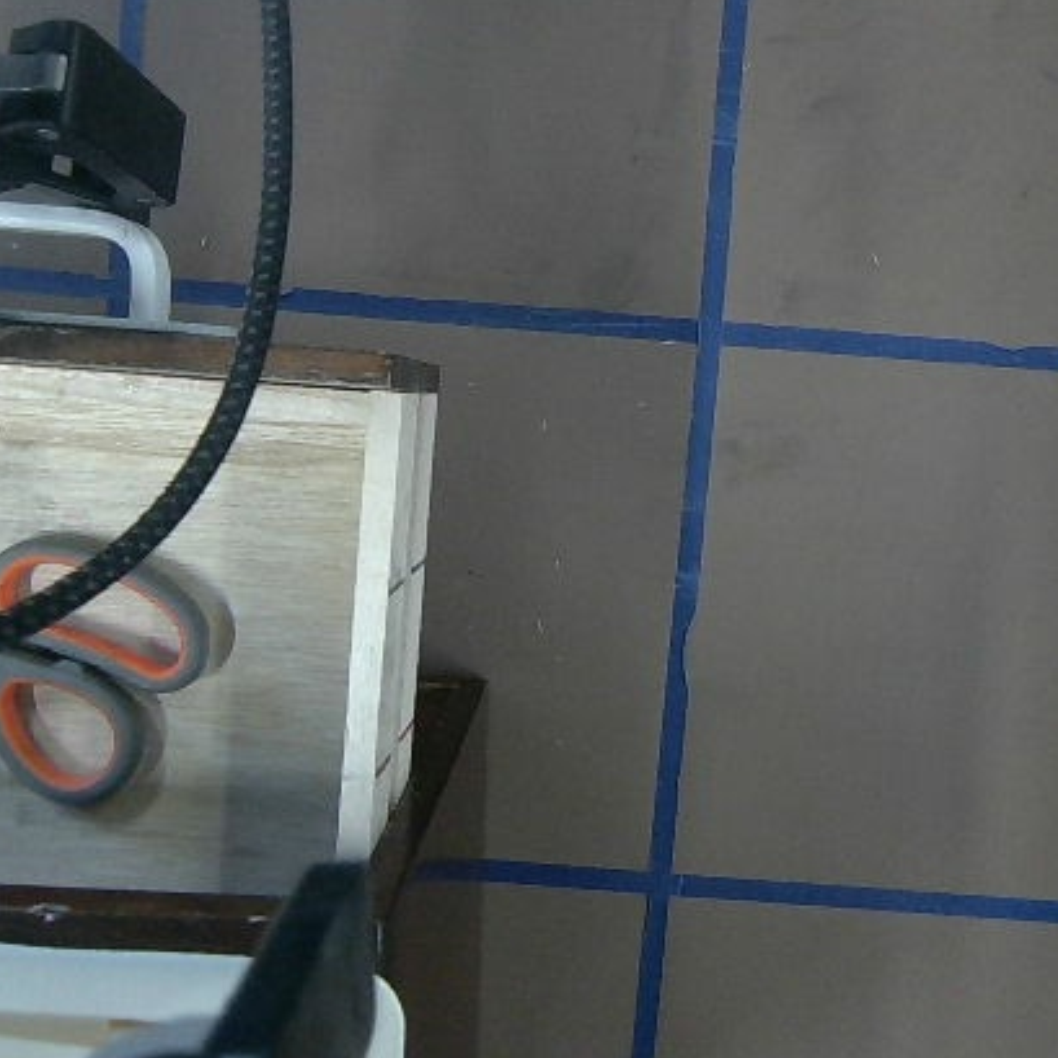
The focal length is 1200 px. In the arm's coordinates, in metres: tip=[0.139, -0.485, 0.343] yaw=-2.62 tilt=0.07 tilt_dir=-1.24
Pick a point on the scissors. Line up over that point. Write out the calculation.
Scissors: pixel (68, 704)
Where the gripper would land: (665, 553)
Gap right in the image ≈ -0.195 m
Gap up in the image ≈ -0.029 m
Image right, in the arm's axes = (cos(yaw), sin(yaw)) = (cos(-2.62), sin(-2.62)) = (-0.867, -0.498)
Image up, in the arm's axes = (-sin(yaw), cos(yaw)) = (0.498, -0.867)
Move = gap right × image right + gap up × image up = -0.195 × (-0.867, -0.498) + (-0.029) × (0.498, -0.867) = (0.155, 0.122) m
Target = tip + move = (0.139, -0.485) + (0.155, 0.122) = (0.294, -0.363) m
Length of the move = √(0.155² + 0.122²) = 0.197 m
Lined up before the move (within 0.02 m)? 0.197 ≥ 0.02, so no
